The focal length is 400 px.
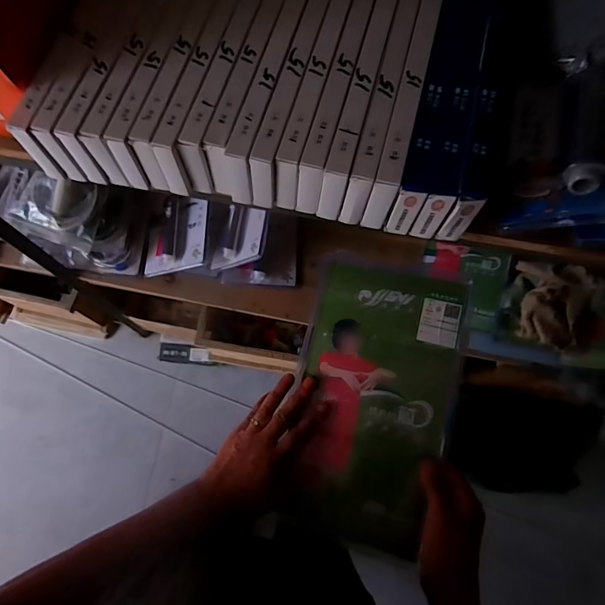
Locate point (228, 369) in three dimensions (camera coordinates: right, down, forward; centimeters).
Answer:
(-25.9, 23.4, 138.2)

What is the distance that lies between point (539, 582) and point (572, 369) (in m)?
0.89

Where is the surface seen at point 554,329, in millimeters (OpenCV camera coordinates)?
(483, 53, 818)

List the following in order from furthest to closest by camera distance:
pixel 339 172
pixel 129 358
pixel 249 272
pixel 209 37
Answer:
1. pixel 129 358
2. pixel 249 272
3. pixel 209 37
4. pixel 339 172

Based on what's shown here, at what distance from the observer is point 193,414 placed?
1.38m

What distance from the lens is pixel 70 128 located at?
32.8 centimetres

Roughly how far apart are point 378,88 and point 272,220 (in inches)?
19.56

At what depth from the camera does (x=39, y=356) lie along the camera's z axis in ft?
4.46

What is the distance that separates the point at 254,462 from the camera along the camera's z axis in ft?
1.42

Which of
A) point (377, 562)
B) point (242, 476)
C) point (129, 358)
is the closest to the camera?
point (242, 476)

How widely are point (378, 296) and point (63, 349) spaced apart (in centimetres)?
130.0

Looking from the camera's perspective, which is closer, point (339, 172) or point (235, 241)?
point (339, 172)

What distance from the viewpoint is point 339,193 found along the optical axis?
1.161 ft

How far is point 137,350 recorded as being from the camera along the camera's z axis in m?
1.38

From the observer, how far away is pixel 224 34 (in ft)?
1.21

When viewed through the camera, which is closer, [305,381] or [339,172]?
[339,172]

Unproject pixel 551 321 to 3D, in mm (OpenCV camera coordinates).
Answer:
(482, 36, 824)

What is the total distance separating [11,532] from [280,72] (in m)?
1.77

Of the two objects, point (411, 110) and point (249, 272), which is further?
point (249, 272)

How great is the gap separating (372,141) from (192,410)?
123.8 centimetres

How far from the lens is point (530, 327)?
0.84 metres

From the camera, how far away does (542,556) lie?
1.35 meters

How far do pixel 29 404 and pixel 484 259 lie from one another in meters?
1.53
